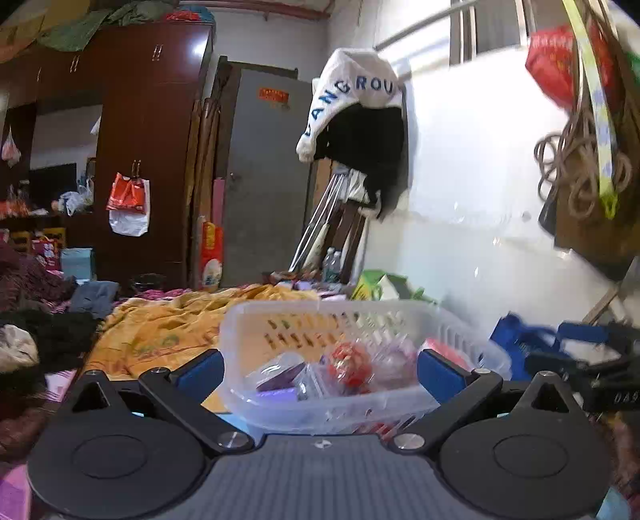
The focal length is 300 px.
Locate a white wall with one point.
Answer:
(480, 200)

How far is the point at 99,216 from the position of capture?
1.782m

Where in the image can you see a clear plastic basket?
(248, 331)

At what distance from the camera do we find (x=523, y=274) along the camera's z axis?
717 millimetres

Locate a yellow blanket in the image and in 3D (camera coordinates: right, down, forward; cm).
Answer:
[160, 324], at (-56.8, 14.4, 94.8)

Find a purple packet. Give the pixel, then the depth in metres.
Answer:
[279,373], 0.272 metres

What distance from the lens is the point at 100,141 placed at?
160.1cm

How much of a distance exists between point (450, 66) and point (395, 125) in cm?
39.8

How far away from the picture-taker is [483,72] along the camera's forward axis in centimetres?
74.8

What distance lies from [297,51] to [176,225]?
2.024m

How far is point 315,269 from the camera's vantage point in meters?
1.856

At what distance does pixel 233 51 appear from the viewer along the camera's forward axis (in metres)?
2.086

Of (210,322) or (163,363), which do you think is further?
(210,322)

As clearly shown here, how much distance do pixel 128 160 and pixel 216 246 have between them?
104.3 centimetres

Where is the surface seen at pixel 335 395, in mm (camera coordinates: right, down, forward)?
(13, 99, 253)

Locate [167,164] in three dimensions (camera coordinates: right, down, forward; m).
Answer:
(-1.134, -0.891, 1.878)

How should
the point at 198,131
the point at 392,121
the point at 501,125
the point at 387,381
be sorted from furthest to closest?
the point at 198,131
the point at 392,121
the point at 501,125
the point at 387,381

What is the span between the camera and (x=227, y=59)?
6.873 feet

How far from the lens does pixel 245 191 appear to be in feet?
8.025

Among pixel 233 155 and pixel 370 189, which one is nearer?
pixel 370 189

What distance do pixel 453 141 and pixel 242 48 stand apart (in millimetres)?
2386

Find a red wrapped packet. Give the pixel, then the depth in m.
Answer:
(349,362), 0.260 m
